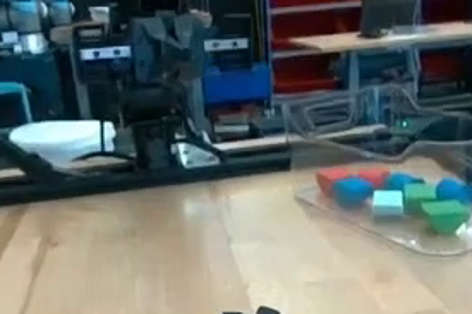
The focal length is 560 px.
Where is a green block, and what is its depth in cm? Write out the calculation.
Location: (445, 213)
Endpoints: (426, 217), (469, 217)
Size in the image = 469 - 426 = 43 px
Actual size ≈ 4.0 cm
Depth = focal length × actual size / size in the image = 560 × 4.0 / 43 = 52.1 cm
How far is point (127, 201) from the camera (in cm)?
70.1
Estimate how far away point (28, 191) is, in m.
0.735
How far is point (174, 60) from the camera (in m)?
0.517
